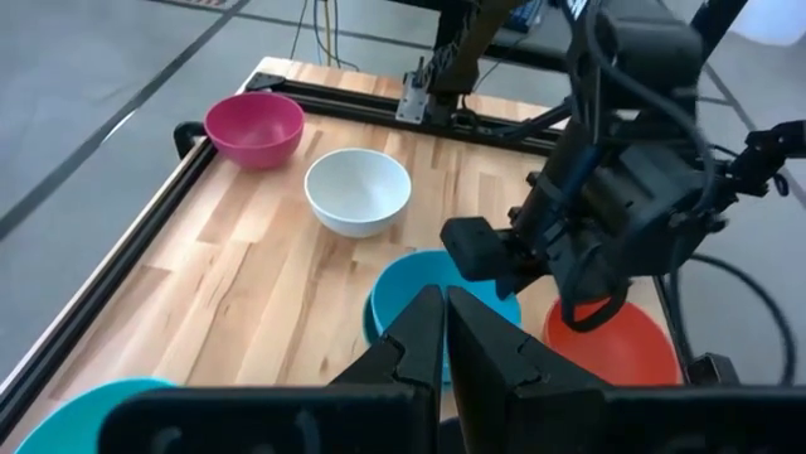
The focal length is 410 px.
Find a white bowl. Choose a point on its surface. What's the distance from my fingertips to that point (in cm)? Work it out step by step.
Where the fingertips would meet: pixel (444, 302), depth ≈ 11.0 cm
White bowl: pixel (357, 178), depth ≈ 63.3 cm
Forward = object depth - fingertip depth = 63.3 - 11.0 = 52.3 cm
Right of the fingertips ≈ -8.7 cm
Down from the fingertips ≈ -10.1 cm
Distance = √(forward² + right² + down²) = √(52.3² + (-8.7)² + (-10.1)²) = 54.0 cm
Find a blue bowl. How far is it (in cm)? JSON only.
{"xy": [421, 269], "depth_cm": 49.5}
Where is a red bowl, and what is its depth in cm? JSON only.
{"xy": [256, 120], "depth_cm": 69.9}
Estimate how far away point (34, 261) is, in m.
1.48
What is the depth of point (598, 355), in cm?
50.8
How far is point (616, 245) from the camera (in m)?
0.27
